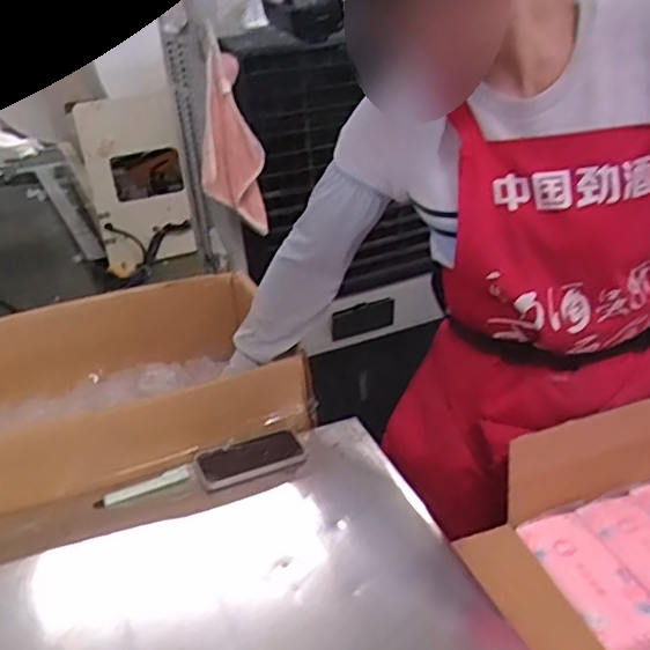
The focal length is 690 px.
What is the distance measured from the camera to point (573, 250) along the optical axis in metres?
0.77

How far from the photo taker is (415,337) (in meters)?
2.06

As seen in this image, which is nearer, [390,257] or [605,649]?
[605,649]

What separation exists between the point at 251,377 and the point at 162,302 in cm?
40.2

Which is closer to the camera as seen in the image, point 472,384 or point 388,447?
point 472,384

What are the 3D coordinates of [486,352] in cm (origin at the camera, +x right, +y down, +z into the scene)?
(21.6, 3.6, 92.5)

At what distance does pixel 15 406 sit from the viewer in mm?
1270

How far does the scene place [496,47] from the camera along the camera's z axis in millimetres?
714

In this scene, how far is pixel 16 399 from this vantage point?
4.197ft

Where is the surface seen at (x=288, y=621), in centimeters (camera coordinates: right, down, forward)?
(-4.0, 32.7, 76.1)

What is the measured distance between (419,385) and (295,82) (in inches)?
34.95

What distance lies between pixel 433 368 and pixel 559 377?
176 millimetres

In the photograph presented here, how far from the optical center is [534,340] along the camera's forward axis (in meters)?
0.84

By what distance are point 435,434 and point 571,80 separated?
0.50m

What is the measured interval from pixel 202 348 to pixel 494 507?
27.19 inches

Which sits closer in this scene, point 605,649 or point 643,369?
point 605,649

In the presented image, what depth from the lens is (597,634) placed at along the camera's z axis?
0.74 metres

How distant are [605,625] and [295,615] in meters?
0.34

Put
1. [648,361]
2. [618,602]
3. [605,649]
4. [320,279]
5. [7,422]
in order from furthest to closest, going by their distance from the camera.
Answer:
[7,422]
[320,279]
[648,361]
[618,602]
[605,649]

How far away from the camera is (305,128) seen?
5.424ft

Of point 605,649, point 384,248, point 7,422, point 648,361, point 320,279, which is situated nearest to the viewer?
point 605,649

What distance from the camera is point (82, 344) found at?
1.30 meters

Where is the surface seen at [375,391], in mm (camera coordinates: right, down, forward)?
(159, 211, 2185)
